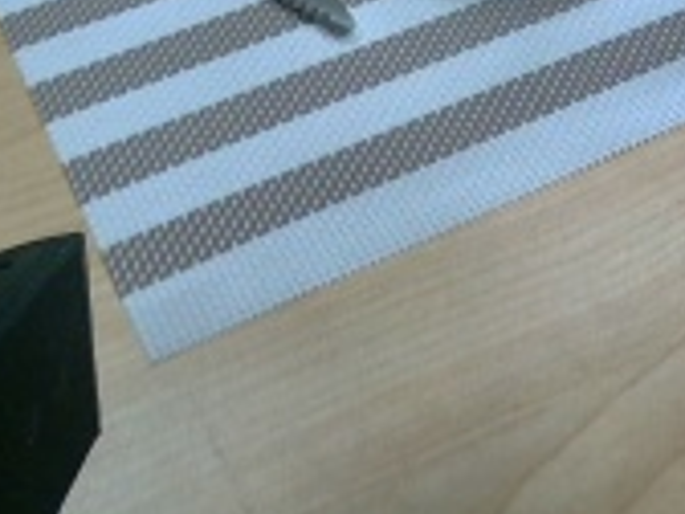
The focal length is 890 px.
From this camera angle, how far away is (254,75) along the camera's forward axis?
0.187 metres

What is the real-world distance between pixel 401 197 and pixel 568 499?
0.063 metres

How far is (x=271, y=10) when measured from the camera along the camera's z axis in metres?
0.196

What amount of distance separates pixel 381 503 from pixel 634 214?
7.3cm

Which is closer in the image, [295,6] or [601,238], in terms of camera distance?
[601,238]

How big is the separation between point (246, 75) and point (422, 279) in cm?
6.0

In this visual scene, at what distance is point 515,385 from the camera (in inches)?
5.92

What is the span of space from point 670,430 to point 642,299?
2.4 cm

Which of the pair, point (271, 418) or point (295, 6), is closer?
point (271, 418)

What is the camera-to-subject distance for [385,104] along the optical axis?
182mm

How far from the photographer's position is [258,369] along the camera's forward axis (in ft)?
0.502

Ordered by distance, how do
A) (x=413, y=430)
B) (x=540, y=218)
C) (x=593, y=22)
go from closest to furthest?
(x=413, y=430) → (x=540, y=218) → (x=593, y=22)

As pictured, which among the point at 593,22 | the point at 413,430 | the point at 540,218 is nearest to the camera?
the point at 413,430

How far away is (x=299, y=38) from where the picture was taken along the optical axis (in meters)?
0.192

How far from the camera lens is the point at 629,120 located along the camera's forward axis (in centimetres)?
17.8

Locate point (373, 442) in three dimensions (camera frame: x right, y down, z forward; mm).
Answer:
(5, 31, 146)

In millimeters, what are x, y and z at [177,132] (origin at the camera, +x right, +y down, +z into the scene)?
(-33, -25, 180)

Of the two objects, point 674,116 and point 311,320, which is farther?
point 674,116

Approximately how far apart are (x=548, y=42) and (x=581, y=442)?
8.8 centimetres

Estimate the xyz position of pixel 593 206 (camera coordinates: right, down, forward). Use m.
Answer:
(0.048, -0.010, 0.168)

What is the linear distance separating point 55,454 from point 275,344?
0.068m

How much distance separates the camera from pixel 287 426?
0.148m

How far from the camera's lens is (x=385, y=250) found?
0.164 meters
